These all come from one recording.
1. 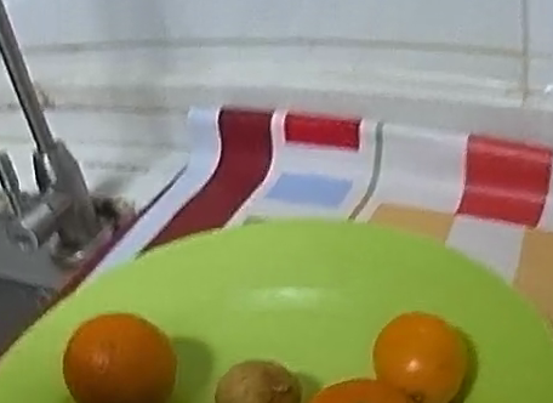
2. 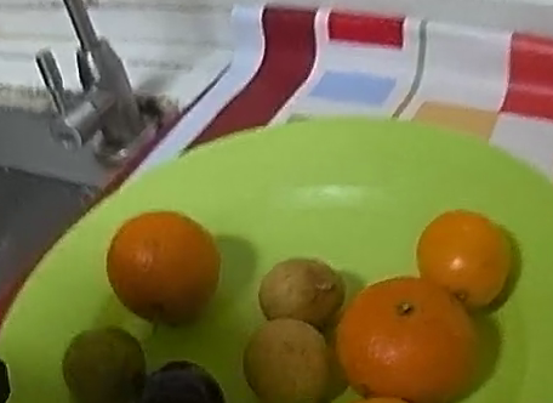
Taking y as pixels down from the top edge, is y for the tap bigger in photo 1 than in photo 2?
Yes
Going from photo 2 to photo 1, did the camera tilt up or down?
Up
